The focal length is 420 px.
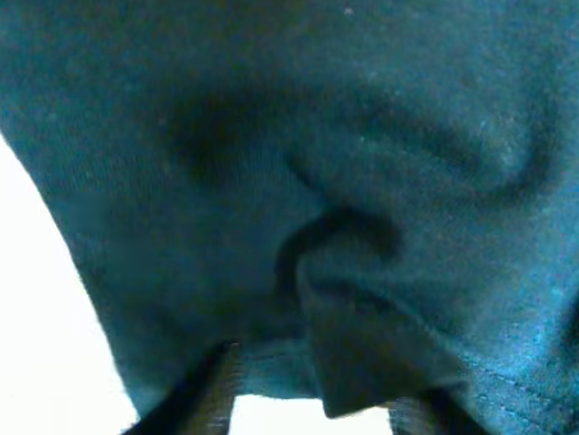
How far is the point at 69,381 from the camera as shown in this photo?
10.1 cm

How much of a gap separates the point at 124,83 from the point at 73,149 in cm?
1.7

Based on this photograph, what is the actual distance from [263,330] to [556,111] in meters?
0.082

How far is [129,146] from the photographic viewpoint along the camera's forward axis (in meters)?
0.087

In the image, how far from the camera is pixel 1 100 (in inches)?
3.19

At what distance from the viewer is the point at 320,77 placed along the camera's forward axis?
3.16 inches

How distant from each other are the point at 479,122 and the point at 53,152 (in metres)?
0.088

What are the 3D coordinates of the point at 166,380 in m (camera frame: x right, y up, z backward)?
(-0.029, -0.039, -0.101)

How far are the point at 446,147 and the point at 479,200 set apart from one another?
0.015m

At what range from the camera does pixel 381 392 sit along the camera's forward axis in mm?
96

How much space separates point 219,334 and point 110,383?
28 mm

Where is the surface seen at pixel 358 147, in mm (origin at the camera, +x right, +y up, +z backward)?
(15, 15, -87)

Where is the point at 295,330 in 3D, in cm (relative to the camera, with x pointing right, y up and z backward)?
(0.2, -2.8, -10.1)

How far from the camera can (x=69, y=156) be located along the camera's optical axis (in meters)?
0.087

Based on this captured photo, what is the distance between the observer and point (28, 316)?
0.095 meters

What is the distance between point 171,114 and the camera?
0.085 m

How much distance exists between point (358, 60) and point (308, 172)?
0.025m

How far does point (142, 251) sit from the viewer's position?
0.094 meters
